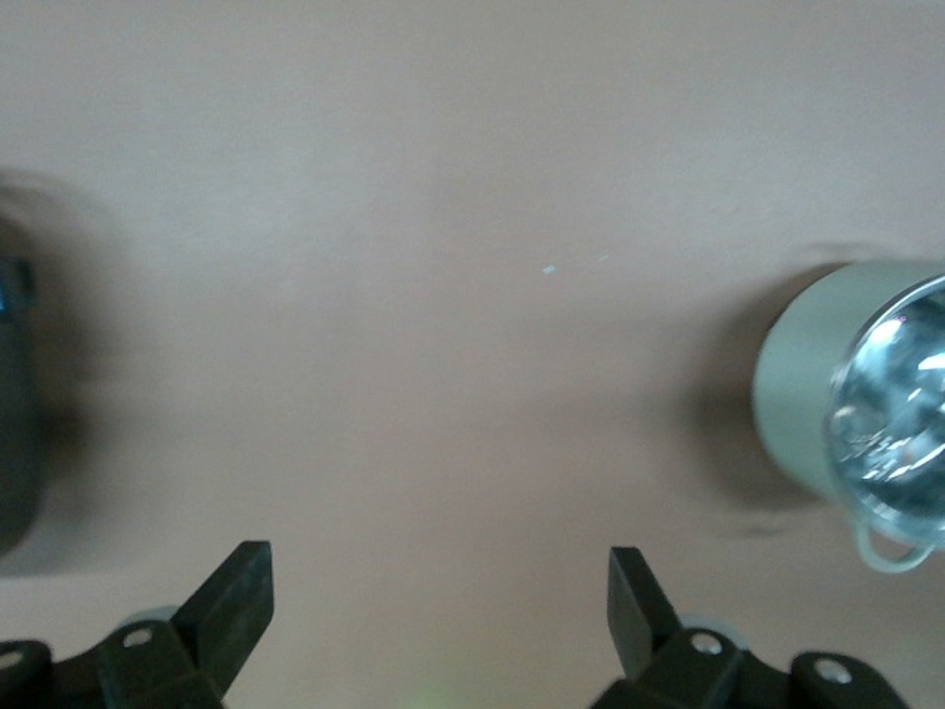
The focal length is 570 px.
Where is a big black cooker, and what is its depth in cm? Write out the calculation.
Position in the image: (16, 429)
Endpoints: (21, 259), (21, 538)
Span in pixels = 538 - 259 = 279 px
Real span: about 26.1 cm
Depth = focal length * real span / span in pixels = 570 * 26.1 / 279 = 53.3 cm
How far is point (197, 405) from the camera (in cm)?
58.2
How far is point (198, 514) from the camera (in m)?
0.603
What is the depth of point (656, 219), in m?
0.564
